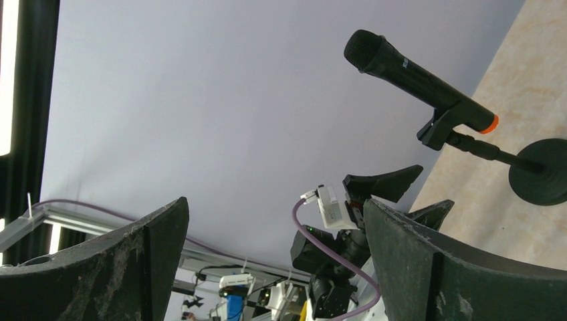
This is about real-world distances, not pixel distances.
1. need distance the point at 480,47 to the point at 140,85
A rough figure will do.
81 cm
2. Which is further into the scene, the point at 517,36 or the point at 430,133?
The point at 517,36
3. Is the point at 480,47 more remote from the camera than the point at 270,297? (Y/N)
N
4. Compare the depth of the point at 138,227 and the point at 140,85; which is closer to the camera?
The point at 138,227
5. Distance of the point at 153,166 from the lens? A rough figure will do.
74 cm
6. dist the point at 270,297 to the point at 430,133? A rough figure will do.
131 cm
